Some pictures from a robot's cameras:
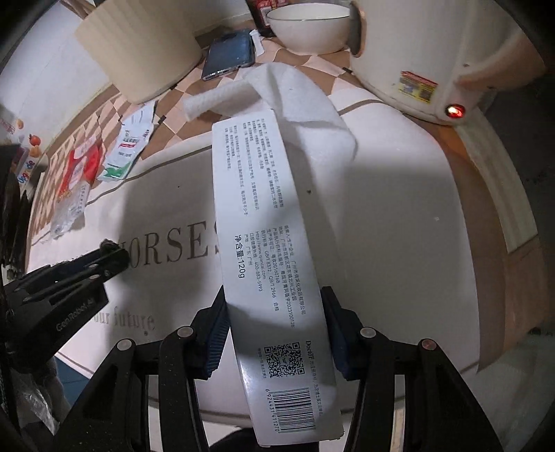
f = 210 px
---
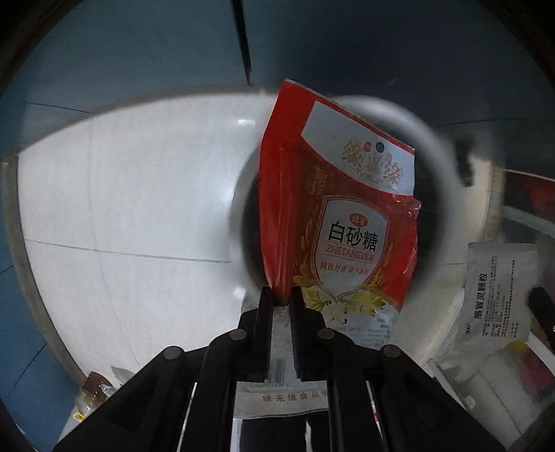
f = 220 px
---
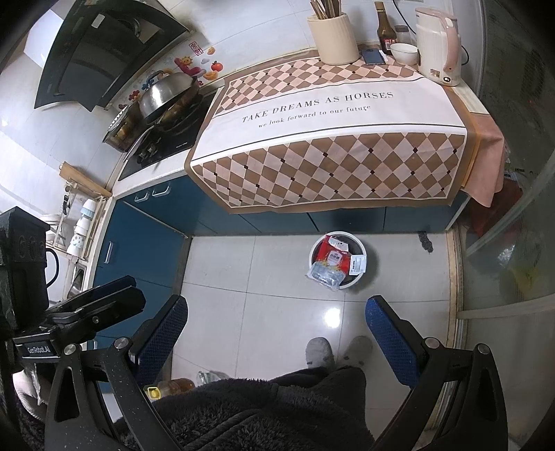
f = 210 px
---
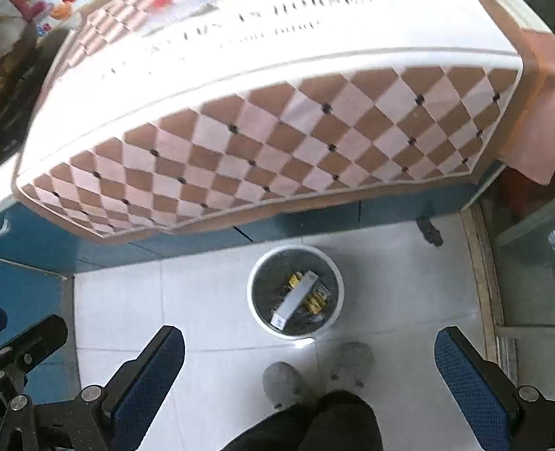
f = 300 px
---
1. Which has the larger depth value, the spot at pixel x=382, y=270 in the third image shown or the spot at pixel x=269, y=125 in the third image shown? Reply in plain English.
The spot at pixel x=382, y=270 in the third image shown, I'd say.
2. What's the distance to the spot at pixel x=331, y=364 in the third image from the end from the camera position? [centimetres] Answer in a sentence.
I'd say 6.1 cm.
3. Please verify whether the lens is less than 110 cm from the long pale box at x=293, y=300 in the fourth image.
yes
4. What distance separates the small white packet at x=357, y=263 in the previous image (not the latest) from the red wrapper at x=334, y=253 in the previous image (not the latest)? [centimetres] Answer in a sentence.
It comes to 11.2 cm.
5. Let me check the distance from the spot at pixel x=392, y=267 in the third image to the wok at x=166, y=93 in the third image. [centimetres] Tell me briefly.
Close to 132.2 cm.
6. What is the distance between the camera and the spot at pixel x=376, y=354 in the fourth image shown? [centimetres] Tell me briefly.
Roughly 88.6 cm from the viewpoint.
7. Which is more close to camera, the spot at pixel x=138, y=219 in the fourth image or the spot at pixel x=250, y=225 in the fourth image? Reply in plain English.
The spot at pixel x=138, y=219 in the fourth image, it seems.
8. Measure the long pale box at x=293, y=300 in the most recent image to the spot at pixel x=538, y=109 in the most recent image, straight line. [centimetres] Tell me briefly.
Roughly 69.7 cm in a straight line.
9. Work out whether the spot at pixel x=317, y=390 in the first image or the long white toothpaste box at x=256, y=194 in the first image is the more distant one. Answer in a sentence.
The long white toothpaste box at x=256, y=194 in the first image is the more distant one.
